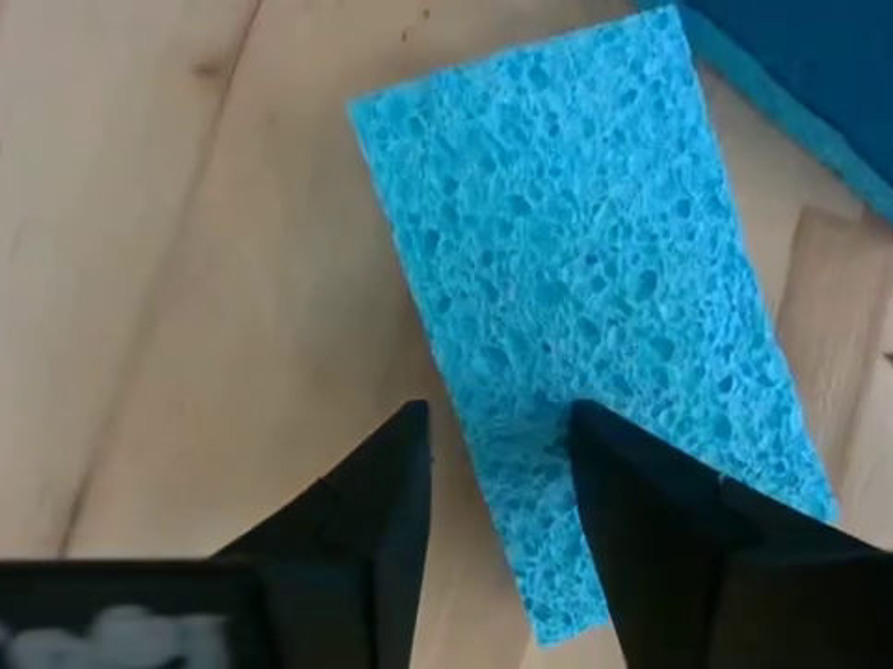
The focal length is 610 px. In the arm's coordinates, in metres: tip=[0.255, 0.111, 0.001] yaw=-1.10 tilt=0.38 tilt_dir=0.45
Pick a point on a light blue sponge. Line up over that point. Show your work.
Light blue sponge: pixel (594, 316)
Going straight down, the gripper lands at: (514, 432)
Offset right in the picture ≈ 0.014 m
Offset up in the picture ≈ 0.021 m
Picture right, in the arm's axes = (cos(yaw), sin(yaw)) = (cos(-1.10), sin(-1.10)) = (0.454, -0.891)
Picture up, in the arm's axes = (-sin(yaw), cos(yaw)) = (0.891, 0.454)
Move = offset right × picture right + offset up × picture up = 0.014 × (0.454, -0.891) + 0.021 × (0.891, 0.454) = (0.025, -0.003) m
New position = tip + move = (0.255, 0.111) + (0.025, -0.003) = (0.280, 0.108) m
Distance to move = √(0.025² + (-0.003)²) = 0.025 m
Lined up before moving (within 0.02 m)? 0.025 ≥ 0.02, so no
